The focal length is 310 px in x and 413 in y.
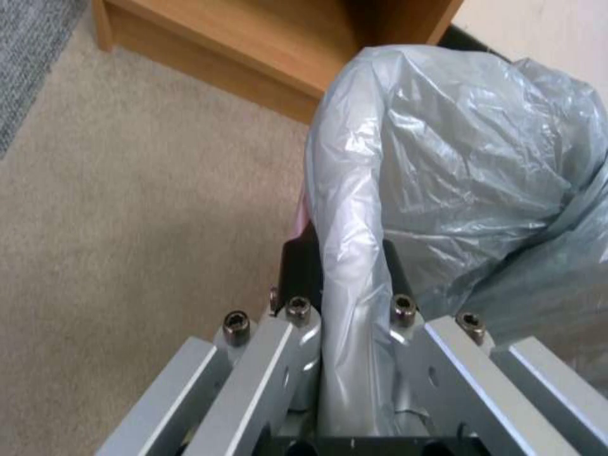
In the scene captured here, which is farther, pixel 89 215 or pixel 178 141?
pixel 178 141

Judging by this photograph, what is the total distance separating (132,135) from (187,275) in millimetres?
151

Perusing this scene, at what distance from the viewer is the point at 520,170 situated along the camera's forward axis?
0.148m

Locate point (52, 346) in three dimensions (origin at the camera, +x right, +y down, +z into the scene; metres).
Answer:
(-0.218, 0.078, 0.267)

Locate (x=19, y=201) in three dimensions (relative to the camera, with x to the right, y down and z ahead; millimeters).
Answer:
(-279, -19, 302)

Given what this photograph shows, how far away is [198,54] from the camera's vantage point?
1.335 feet

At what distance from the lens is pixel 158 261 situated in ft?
1.063

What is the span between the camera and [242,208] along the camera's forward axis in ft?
1.282

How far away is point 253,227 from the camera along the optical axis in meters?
0.387

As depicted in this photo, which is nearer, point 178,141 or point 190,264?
point 190,264

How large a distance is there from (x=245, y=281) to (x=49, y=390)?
185 mm

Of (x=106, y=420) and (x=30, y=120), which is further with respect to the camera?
(x=30, y=120)

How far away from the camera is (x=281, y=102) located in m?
0.453

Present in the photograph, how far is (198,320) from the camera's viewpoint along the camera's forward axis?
31.9 centimetres

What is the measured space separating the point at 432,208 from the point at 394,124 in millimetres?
42

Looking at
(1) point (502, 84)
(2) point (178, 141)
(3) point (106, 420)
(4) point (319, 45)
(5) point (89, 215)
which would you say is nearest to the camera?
(1) point (502, 84)

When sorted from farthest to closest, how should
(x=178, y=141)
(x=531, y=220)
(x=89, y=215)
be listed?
1. (x=178, y=141)
2. (x=89, y=215)
3. (x=531, y=220)

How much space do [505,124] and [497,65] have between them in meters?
0.020

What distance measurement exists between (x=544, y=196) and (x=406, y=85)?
0.294ft

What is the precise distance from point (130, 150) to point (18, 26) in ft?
0.584

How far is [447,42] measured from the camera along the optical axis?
73.7cm

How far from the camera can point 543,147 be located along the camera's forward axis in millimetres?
146

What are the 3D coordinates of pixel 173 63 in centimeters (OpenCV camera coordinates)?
(-17.7, -16.7, 41.9)
